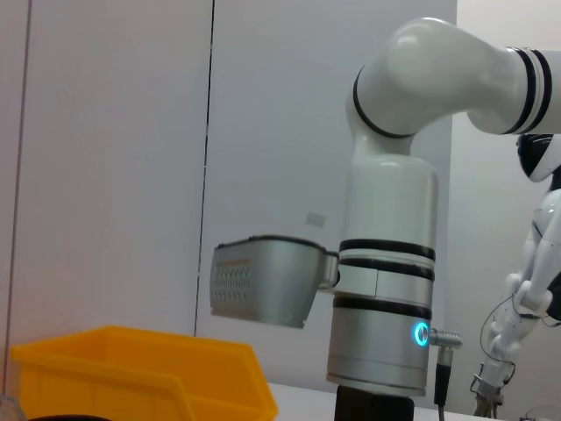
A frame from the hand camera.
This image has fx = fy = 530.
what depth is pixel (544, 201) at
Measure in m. 1.990
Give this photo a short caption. Robot arm beside an open plastic bin
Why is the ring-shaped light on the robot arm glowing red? The ring-shaped light is actually glowing blue, not red.
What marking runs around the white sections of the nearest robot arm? Black bands
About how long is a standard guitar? About one metre
